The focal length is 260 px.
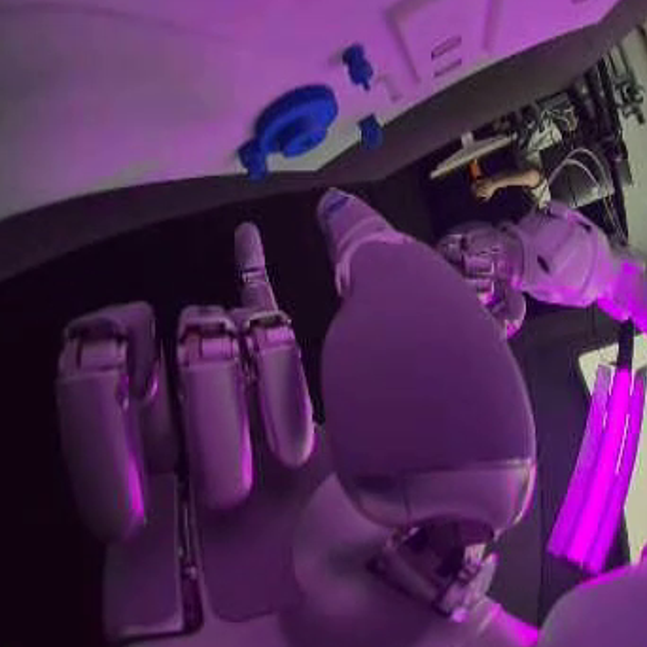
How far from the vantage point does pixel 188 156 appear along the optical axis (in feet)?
0.456

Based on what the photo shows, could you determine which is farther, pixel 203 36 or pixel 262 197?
pixel 262 197

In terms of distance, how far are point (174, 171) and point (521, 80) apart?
1.497ft

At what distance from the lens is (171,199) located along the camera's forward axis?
0.657 ft

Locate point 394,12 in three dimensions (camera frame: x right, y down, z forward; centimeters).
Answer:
(3.8, -12.5, 8.7)

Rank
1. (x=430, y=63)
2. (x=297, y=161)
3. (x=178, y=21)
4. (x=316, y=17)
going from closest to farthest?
(x=178, y=21)
(x=316, y=17)
(x=430, y=63)
(x=297, y=161)

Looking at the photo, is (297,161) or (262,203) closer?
(297,161)

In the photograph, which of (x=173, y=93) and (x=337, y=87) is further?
(x=337, y=87)

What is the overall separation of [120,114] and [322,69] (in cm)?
11.1

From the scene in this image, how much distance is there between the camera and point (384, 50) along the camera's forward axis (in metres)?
0.117

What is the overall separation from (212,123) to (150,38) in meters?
0.072

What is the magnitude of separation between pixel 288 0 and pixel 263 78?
0.149ft

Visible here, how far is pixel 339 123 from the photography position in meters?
0.205

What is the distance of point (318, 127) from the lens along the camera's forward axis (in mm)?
151

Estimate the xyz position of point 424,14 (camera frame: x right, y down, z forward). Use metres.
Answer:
(0.053, -0.123, 0.084)

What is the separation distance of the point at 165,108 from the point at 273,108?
0.222ft

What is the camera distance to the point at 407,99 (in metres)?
0.204

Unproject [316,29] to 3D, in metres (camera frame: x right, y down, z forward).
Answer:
(-0.003, -0.109, 0.086)

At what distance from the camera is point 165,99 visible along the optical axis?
0.083 m

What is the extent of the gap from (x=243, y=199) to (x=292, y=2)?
28.7cm

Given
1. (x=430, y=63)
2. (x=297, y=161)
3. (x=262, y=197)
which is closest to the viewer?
(x=430, y=63)

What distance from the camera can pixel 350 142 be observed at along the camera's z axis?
27.1 centimetres

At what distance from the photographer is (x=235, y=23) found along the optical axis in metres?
0.065
